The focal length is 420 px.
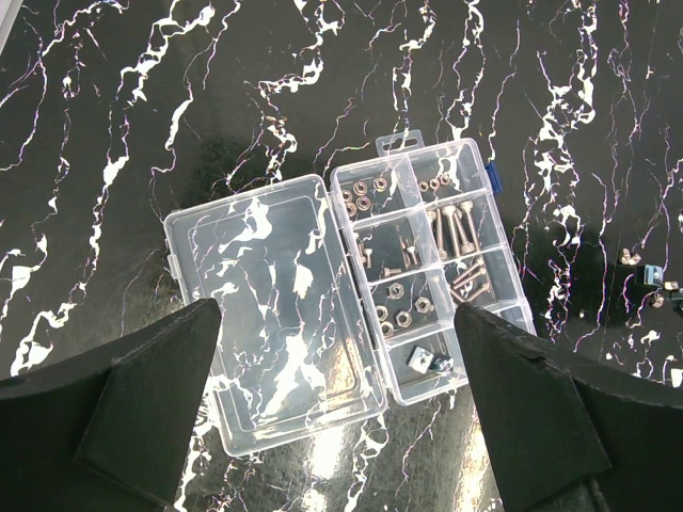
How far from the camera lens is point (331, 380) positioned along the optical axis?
35.5 cm

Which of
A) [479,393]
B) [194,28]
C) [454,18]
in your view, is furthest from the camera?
[454,18]

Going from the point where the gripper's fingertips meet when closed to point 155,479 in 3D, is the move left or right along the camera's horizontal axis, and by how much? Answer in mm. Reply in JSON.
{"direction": "left", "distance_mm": 43}

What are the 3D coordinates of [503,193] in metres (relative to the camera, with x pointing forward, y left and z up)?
(0.404, -0.156, 0.065)

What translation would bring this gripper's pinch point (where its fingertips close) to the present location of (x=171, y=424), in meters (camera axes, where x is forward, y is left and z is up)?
(-0.041, 0.043, -0.024)

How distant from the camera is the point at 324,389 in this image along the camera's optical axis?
1.160 ft

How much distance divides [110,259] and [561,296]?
0.409 m

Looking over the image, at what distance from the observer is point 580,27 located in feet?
1.449

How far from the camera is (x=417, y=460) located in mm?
361

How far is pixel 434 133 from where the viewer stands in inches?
15.68

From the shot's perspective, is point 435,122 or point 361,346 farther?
point 435,122

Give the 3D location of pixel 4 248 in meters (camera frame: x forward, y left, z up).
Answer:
(0.323, 0.266, 0.009)

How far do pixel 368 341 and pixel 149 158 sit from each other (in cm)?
24.4

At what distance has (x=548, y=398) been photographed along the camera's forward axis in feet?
0.284

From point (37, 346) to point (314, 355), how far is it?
0.216m

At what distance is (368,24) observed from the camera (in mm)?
399

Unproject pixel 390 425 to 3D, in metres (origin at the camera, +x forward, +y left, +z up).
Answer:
(0.361, -0.041, -0.144)

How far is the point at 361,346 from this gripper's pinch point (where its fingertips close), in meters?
0.221

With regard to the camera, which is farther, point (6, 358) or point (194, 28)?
point (194, 28)

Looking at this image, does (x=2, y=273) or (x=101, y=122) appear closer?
(x=2, y=273)

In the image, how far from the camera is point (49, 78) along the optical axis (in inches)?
13.51

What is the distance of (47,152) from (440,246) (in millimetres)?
341

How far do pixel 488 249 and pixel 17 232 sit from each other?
15.48 inches

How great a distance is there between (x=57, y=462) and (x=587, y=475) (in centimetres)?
8.9

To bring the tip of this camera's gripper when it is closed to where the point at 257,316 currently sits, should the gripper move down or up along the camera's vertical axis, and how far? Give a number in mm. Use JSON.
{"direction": "down", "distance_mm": 28}

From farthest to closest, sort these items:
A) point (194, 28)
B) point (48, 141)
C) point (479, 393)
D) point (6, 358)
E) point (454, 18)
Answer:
point (454, 18) → point (194, 28) → point (48, 141) → point (6, 358) → point (479, 393)

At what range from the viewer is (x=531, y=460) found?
0.305 ft
